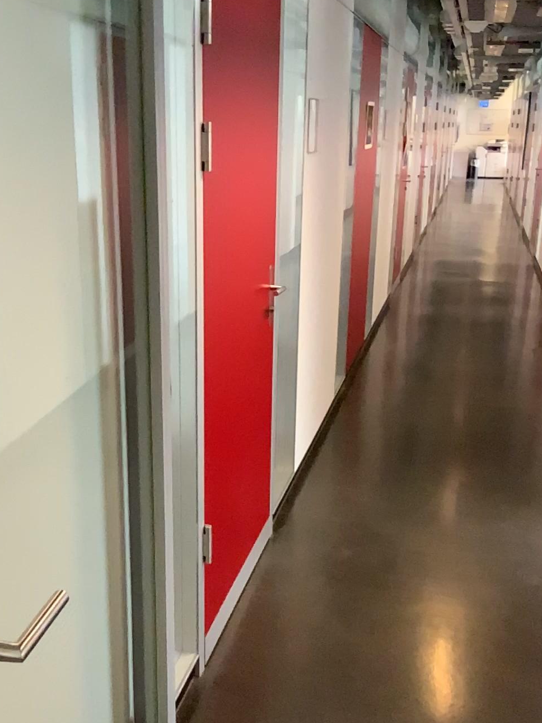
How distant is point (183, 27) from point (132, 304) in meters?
0.59

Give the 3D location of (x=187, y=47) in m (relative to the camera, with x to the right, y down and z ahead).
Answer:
(-0.17, -0.65, 1.90)

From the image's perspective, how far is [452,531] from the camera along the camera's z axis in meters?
3.72

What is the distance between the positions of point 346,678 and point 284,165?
1.83 meters

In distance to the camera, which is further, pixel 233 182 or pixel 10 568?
pixel 233 182

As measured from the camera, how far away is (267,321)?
10.7 feet

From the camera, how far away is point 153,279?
5.56 feet

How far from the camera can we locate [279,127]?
3264 millimetres

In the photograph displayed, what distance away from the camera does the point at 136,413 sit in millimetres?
1742

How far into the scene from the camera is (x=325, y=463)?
4.39 meters

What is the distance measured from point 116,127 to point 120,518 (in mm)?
750

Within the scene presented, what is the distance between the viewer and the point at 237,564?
3.09 m

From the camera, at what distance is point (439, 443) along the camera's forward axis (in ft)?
15.4

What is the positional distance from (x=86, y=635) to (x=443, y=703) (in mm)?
1278

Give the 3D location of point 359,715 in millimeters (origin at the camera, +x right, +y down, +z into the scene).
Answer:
(254, 1014, 2515)

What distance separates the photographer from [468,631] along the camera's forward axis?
2.96 meters

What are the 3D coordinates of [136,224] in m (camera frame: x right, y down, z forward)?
(-0.25, -0.25, 1.65)

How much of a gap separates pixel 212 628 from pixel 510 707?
938 millimetres

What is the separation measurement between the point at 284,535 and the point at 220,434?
1053mm
